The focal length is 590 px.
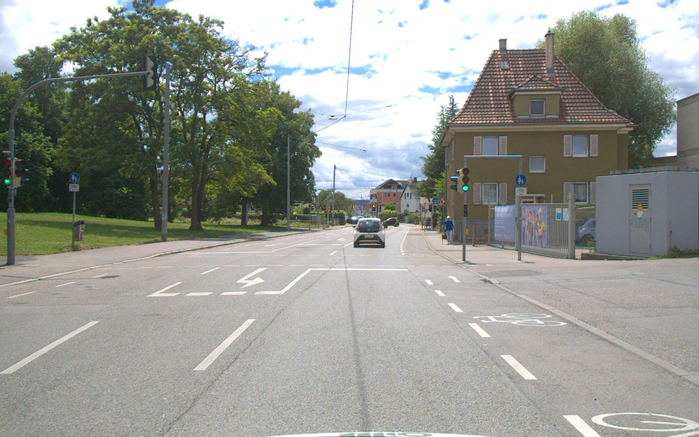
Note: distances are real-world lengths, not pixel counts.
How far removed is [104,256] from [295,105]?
4733 cm

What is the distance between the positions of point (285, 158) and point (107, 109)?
90.3 ft

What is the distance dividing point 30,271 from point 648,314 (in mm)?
17662

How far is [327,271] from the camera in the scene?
17.4 meters

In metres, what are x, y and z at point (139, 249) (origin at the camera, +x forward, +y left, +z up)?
(29.72, 10.92, -1.65)

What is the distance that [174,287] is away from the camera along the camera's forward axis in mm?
14293

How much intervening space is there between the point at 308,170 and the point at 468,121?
3397cm

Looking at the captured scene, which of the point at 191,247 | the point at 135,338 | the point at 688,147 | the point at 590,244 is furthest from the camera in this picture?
the point at 688,147

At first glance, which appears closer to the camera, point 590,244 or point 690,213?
point 690,213

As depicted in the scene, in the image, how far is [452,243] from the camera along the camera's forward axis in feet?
111

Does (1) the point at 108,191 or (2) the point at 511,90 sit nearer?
(2) the point at 511,90

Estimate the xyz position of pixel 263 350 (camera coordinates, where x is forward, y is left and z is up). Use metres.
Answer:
(6.93, 1.08, -1.53)

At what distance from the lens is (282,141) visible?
219 feet

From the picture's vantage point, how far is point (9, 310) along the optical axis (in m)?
10.9

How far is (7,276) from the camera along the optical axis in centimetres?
1719

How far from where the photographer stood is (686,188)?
18636mm

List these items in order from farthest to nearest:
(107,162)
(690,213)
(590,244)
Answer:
1. (107,162)
2. (590,244)
3. (690,213)

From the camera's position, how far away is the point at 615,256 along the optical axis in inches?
772

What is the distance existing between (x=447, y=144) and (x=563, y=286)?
30.6m

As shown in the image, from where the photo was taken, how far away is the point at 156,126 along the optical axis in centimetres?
4969

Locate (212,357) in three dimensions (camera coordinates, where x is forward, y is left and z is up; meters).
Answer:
(6.59, 1.60, -1.52)

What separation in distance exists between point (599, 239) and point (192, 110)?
36.6 m

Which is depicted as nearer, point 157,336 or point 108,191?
point 157,336
